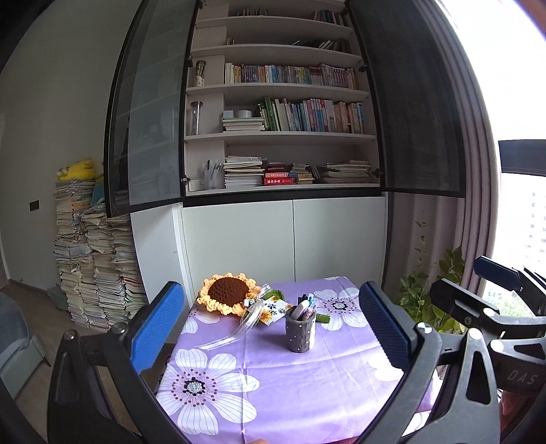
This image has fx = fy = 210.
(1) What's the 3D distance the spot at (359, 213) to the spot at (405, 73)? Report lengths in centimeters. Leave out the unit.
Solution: 77.3
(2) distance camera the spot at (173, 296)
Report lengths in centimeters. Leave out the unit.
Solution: 10.0
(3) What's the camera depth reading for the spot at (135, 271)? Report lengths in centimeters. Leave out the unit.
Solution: 92.5
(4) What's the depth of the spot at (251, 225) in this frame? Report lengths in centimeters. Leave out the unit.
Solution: 94.0
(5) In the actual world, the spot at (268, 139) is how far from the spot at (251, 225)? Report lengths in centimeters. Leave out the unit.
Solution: 46.1
